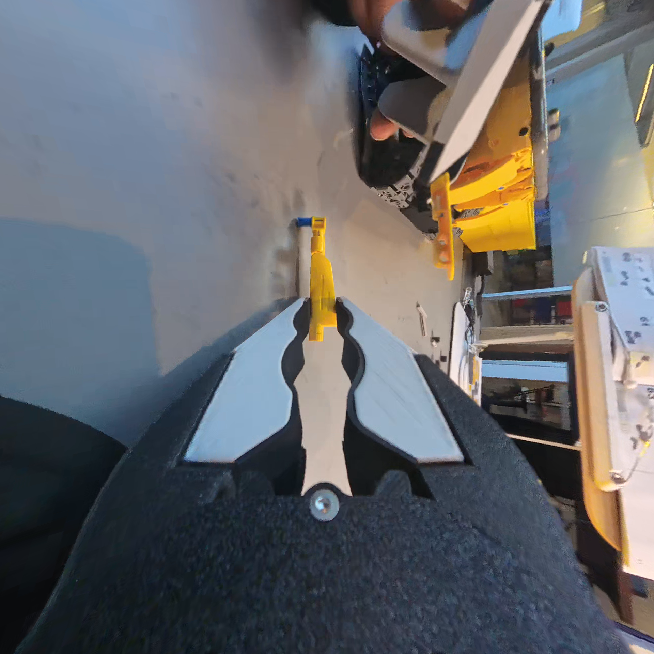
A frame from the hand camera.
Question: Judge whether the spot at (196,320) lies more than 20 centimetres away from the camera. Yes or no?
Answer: No.

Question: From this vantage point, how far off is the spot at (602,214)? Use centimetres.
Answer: ~355.3 centimetres.

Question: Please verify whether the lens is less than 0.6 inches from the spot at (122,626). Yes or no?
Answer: No.

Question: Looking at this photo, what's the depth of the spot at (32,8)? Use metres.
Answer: ~0.077 metres.

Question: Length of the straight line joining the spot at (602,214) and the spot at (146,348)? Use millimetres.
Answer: ~5219 millimetres.

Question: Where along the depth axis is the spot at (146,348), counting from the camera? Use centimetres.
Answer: ~9.6 centimetres.

